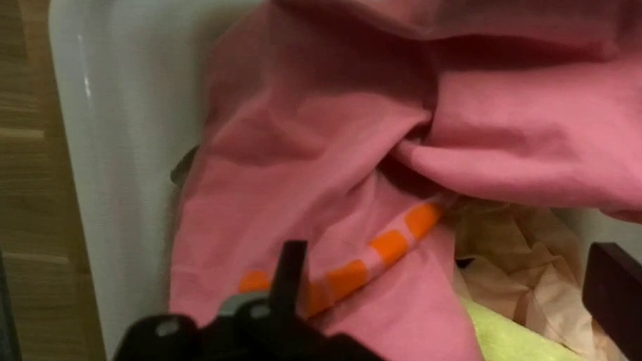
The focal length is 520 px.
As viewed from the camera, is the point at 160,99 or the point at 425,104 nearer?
the point at 425,104

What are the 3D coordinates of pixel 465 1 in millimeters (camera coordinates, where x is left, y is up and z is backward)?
(-55, 69, -197)

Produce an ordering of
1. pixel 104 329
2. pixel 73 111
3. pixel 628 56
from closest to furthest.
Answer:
pixel 628 56
pixel 73 111
pixel 104 329

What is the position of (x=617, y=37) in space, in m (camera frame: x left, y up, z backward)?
(-0.113, 0.055, -0.192)

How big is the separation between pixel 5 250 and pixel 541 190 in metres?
0.704

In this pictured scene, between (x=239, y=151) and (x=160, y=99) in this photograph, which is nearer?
(x=239, y=151)

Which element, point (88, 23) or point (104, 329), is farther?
point (104, 329)

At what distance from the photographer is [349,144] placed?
224 millimetres

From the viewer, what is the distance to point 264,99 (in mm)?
237

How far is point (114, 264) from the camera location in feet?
0.794

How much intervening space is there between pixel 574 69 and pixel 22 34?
0.591m

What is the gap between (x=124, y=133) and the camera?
0.238 metres

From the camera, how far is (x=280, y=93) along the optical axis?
239mm

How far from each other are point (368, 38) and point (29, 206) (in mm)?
585

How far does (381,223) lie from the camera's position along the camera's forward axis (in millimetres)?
220

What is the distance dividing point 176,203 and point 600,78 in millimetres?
213

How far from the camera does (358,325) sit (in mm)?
196

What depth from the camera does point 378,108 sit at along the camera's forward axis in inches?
9.08

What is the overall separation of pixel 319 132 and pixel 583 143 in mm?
109

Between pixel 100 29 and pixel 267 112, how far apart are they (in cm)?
7.4

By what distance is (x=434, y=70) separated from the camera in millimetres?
222

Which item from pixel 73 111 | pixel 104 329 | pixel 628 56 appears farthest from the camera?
pixel 104 329

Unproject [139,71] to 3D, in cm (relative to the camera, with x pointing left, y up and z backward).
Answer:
(8.3, 5.0, -24.4)
